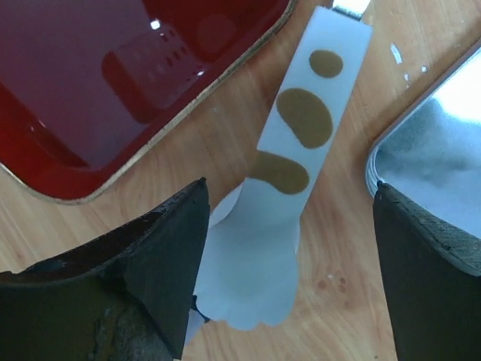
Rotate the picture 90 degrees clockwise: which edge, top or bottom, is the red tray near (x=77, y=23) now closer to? Top
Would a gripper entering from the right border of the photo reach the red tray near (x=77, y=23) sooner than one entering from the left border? No
